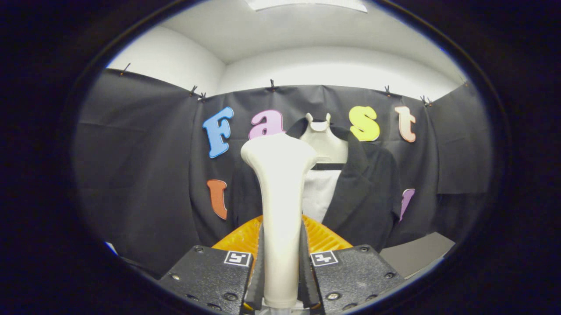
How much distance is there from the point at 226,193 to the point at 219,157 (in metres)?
0.25

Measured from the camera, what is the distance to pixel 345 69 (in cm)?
90.7

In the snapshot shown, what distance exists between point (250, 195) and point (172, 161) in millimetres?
716

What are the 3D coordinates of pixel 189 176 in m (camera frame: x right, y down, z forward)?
(-0.614, 0.126, 0.761)

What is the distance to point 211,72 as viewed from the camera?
4.418 feet

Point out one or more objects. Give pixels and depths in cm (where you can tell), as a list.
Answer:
- white mannequin torso [326,142]: 31.1 cm
- cream garment steamer [280,183]: 12.6 cm
- white shirt panel [320,192]: 27.9 cm
- grey tabletop [416,253]
- black jacket [363,192]: 24.6 cm

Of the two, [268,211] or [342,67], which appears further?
[342,67]

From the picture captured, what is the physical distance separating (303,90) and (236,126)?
50.0 centimetres

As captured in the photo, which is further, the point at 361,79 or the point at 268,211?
the point at 361,79

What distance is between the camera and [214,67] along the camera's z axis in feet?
4.43

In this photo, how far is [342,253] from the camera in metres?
0.06

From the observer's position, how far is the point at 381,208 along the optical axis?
9.46 inches

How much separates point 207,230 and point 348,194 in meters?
0.94

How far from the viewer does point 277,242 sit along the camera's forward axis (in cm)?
9.5

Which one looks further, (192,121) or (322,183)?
(192,121)

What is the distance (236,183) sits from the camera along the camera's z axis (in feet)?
1.01

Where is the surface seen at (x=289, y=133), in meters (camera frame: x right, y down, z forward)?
(0.011, -0.068, 0.312)

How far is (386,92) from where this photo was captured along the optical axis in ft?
2.23
